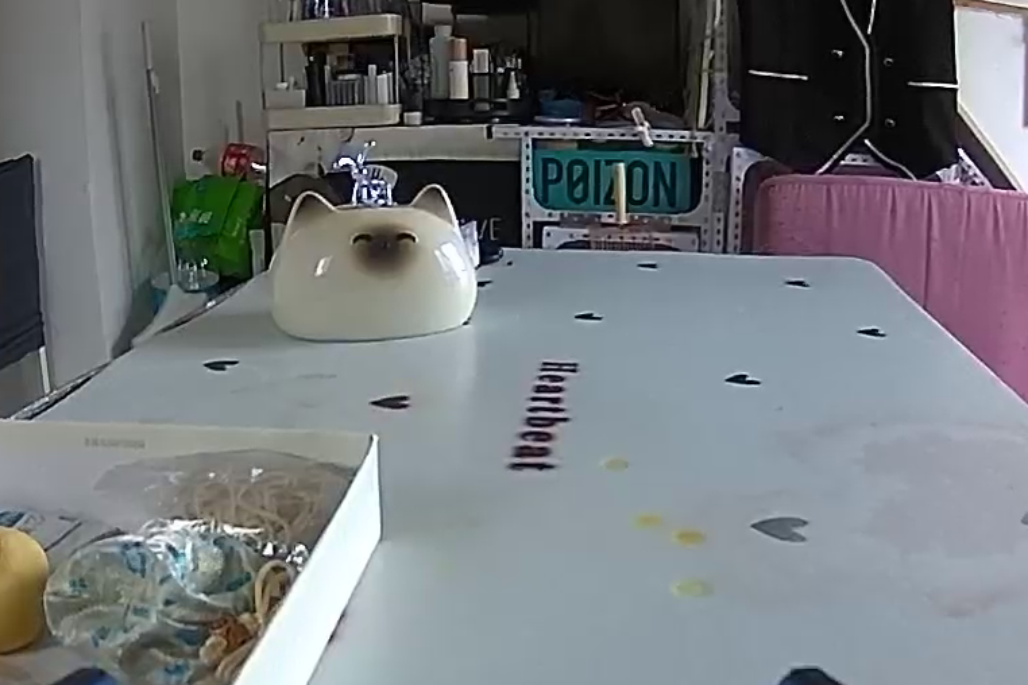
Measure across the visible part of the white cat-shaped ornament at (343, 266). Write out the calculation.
True size: about 16.9 cm
Endpoints: (272, 270), (472, 259)
Apparent size = sqrt((472 - 272)^2 + (270 - 259)^2) = 200 px
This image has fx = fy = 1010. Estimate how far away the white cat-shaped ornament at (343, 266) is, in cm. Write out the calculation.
Distance = focal length * true size / apparent size = 1010 * 16.9 / 200 = 85.3 cm
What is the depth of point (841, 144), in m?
1.88
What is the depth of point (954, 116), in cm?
181.6
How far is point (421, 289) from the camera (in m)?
0.82
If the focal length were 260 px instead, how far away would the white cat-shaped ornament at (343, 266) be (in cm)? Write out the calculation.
Distance = focal length * true size / apparent size = 260 * 16.9 / 200 = 22.0 cm
